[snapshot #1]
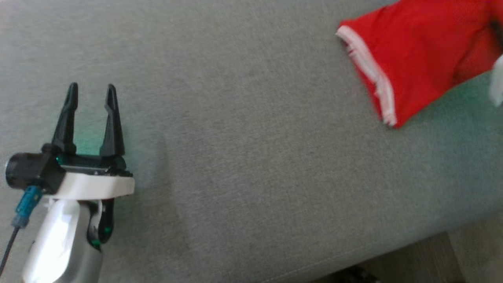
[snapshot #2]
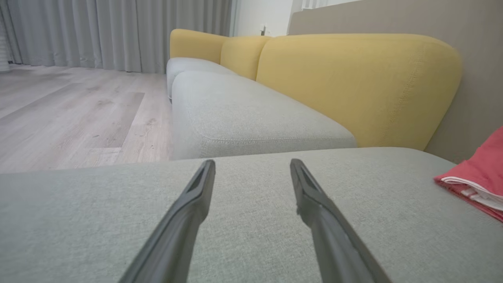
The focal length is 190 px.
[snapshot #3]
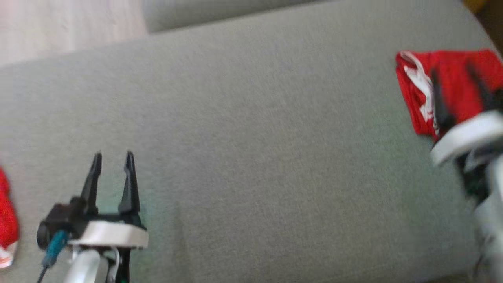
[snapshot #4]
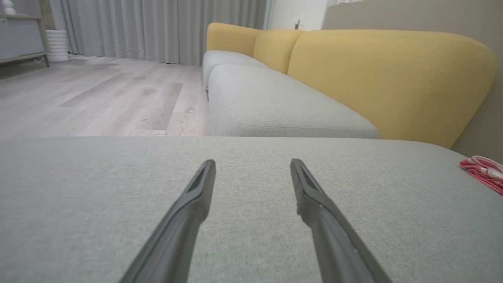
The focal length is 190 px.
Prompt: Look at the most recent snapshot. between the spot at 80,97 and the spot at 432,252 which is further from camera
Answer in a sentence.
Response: Of the spot at 80,97 and the spot at 432,252, the one with the larger depth is the spot at 80,97.

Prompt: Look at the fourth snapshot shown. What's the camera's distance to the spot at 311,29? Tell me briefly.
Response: The spot at 311,29 is at a depth of 179.7 cm.

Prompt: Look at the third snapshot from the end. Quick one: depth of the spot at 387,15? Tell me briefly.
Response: The scene depth at the spot at 387,15 is 88.2 cm.

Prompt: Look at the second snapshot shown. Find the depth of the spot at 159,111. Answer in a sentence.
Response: Judging by eye, the spot at 159,111 is 152.2 cm from the camera.

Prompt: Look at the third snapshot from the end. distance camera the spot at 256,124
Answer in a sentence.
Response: In camera coordinates, the spot at 256,124 has a depth of 53.2 cm.

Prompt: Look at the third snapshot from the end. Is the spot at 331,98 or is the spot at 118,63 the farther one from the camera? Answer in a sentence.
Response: Looking at the spot at 331,98 and the spot at 118,63, the one further back is the spot at 118,63.

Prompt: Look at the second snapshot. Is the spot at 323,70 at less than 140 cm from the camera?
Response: Yes.

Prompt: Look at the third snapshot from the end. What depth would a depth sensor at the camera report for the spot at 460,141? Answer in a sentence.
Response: The spot at 460,141 lies at roughly 65.9 cm from the camera.

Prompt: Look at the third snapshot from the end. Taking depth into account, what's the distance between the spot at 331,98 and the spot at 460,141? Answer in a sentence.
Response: The vector from the spot at 331,98 to the spot at 460,141 has a length of 48.3 cm.

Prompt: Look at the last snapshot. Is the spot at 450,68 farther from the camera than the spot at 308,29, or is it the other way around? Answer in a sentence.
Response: Of the spot at 450,68 and the spot at 308,29, the more remote from the camera is the spot at 308,29.

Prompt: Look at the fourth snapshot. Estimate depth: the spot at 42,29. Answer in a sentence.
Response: The distance from the camera to the spot at 42,29 is 184.9 cm.

